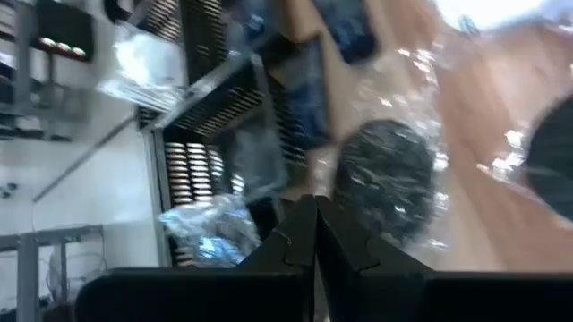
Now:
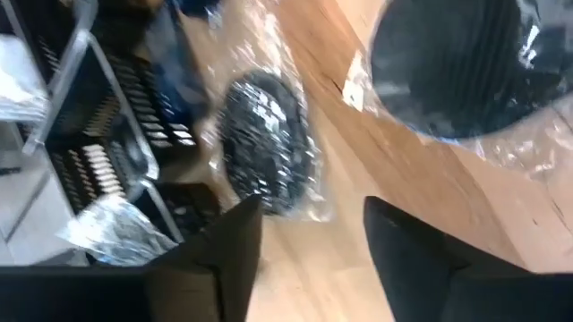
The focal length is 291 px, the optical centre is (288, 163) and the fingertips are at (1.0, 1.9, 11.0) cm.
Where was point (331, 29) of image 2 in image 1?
[484, 106]
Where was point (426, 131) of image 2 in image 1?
[570, 217]
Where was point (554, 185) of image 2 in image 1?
out of view
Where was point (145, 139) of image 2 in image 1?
[280, 154]
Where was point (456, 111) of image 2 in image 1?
out of view
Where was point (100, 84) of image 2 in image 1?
[234, 95]
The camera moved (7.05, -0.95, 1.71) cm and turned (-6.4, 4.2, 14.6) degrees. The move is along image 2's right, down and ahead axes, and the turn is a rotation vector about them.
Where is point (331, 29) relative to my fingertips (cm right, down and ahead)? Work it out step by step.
Same point in image 1: (484, 106)
Lens distortion: small
Corrected for the turn = (484, 106) rotated by (6.4, -4.2, -14.6) degrees = (437, 30)
Parallax in x = 437 − 331 = 106 px
Pixels from centre = 437 − 288 = 149 px
Depth = (focal length × move right − pixels from centre × move ahead) ÷ parallax = (291 × 7.05 − 149 × 1.71) ÷ 106 = (2051.55 − 254.79) ÷ 106 = 1796.76 ÷ 106 = 17.0 cm
Right of the camera = (x − centre x) × depth ÷ focal length = (331 − 288) × 17.0 ÷ 291 = 2.5 cm
Down from the camera = (y − centre y) × depth ÷ focal length = (29 − 163) × 17.0 ÷ 291 = -7.8 cm
From the fingertips = (right, down, depth) − fingertips = (2.5, -7.8, 17.0) − (1.0, 1.9, 11.0) = (1.5, -9.7, 6.0) cm
Between the fingers? no
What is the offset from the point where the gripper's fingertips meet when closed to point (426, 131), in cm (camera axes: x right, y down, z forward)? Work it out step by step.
Same point in image 1: (570, 217)
Lens distortion: small
Corrected for the turn = (570, 217) rotated by (6.4, -4.2, -14.6) degrees = (531, 117)
Parallax in x = 531 − 426 = 105 px
Pixels from centre = 531 − 288 = 243 px
Depth = (focal length × move right − pixels from centre × move ahead) ÷ parallax = (291 × 7.05 − 243 × 1.71) ÷ 105 = (2051.55 − 415.53) ÷ 105 = 1636.02 ÷ 105 = 15.6 cm
Right of the camera = (x − centre x) × depth ÷ focal length = (426 − 288) × 15.6 ÷ 291 = 7.4 cm
Down from the camera = (y − centre y) × depth ÷ focal length = (131 − 163) × 15.6 ÷ 291 = -1.7 cm
From the fingertips = (right, down, depth) − fingertips = (7.4, -1.7, 15.6) − (1.0, 1.9, 11.0) = (6.4, -3.6, 4.6) cm
Between the fingers? no
